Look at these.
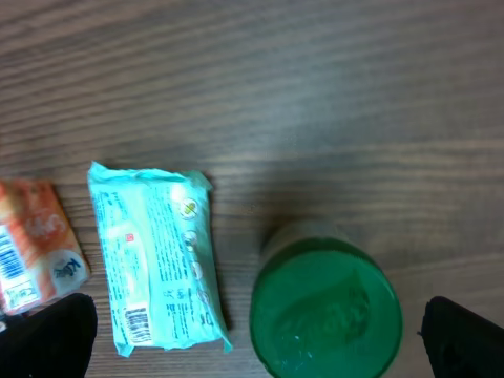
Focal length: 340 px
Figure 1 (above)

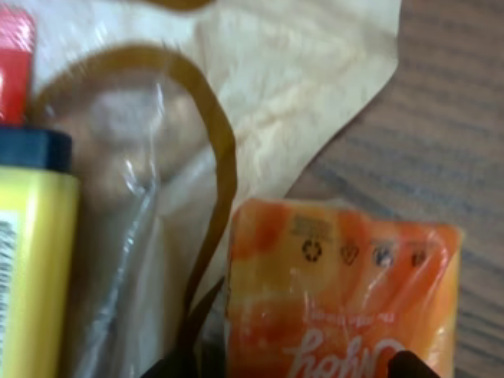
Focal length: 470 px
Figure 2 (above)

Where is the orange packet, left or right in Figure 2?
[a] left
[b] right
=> [b] right
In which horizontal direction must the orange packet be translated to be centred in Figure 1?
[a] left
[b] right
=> [b] right
